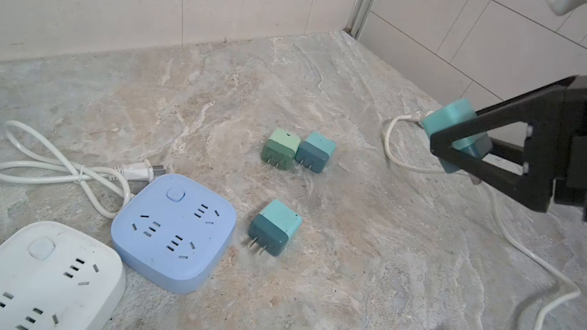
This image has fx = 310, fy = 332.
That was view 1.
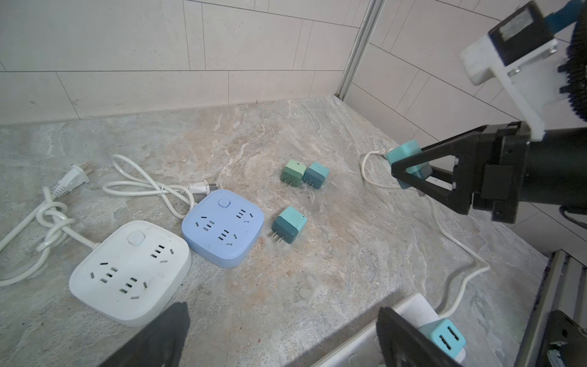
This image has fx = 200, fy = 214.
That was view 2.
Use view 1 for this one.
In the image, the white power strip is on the left.
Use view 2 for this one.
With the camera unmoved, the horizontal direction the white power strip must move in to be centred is right.
